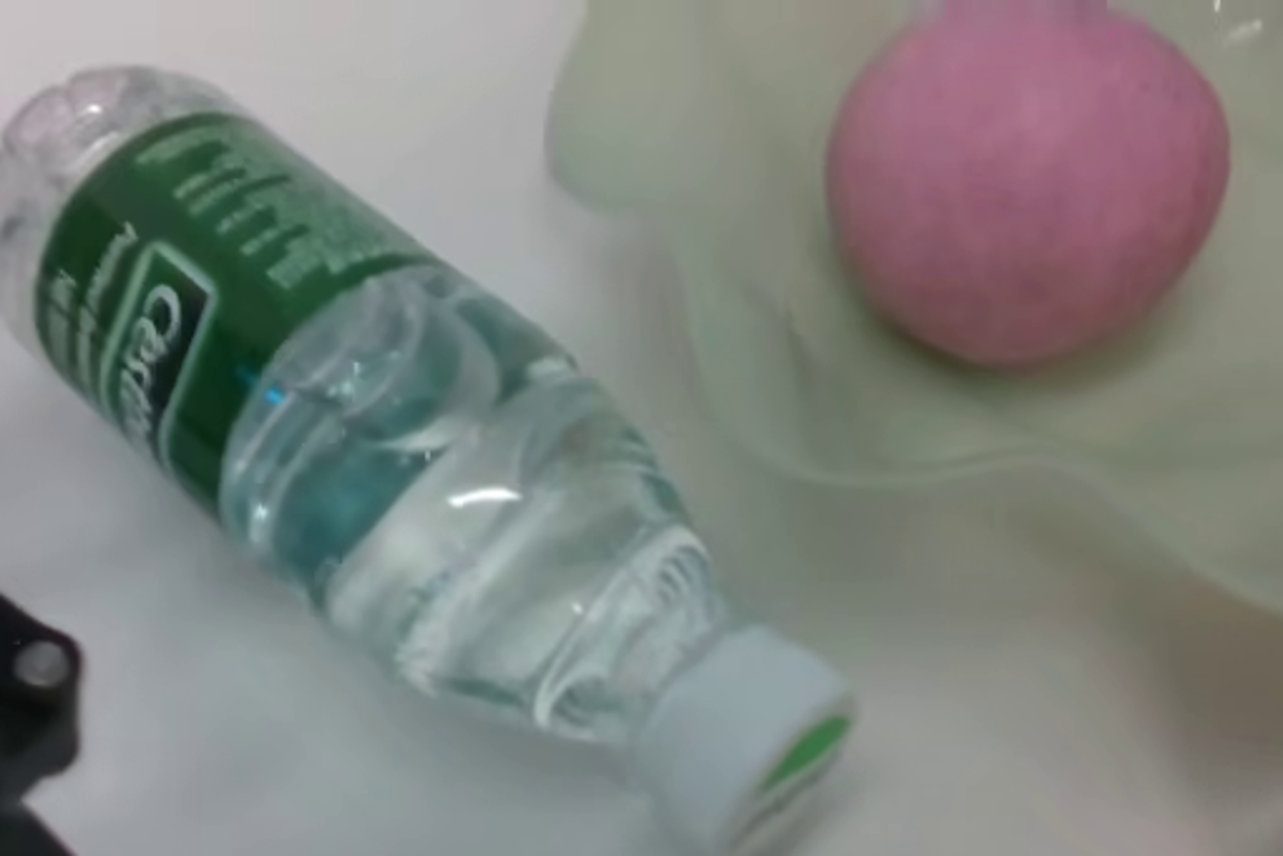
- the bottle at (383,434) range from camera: 22.7 centimeters
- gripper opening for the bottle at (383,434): 5.5 centimeters
